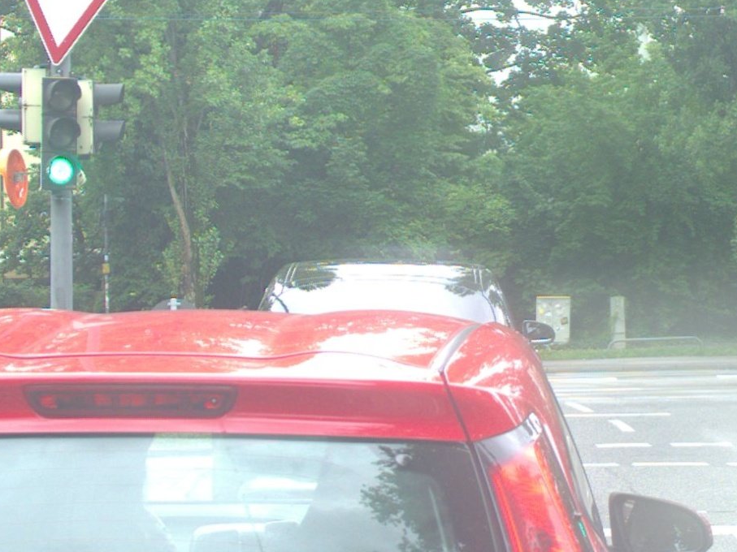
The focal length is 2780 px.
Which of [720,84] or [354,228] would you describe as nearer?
[720,84]

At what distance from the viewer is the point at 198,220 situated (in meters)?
59.3

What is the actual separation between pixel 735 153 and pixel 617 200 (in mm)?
7725

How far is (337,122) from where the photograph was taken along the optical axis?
193ft

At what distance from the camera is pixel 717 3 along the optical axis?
163ft

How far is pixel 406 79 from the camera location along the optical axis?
195 ft

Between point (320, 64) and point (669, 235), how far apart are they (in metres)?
8.39

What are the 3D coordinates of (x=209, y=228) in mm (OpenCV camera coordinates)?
(-3032, -903, 53348)

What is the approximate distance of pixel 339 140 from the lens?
58007 mm

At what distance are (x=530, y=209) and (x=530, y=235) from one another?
1.87 ft

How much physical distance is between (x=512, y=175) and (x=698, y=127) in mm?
9994

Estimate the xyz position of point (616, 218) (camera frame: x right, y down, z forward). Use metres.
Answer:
(5.30, -1.23, 59.50)

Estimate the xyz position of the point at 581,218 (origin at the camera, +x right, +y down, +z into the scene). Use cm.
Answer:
(454, -122, 5943)

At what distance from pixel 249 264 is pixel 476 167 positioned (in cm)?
554

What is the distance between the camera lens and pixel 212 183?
175 ft

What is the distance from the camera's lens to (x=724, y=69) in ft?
169

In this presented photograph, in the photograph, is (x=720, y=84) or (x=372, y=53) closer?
(x=720, y=84)

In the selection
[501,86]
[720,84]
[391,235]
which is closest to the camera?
[720,84]

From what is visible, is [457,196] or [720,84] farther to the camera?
[457,196]

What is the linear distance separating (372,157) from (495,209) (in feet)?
11.9

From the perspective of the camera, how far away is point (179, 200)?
58928 millimetres

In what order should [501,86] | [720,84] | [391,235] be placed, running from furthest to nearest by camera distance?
[501,86], [391,235], [720,84]

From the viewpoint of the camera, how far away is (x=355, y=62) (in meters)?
61.6
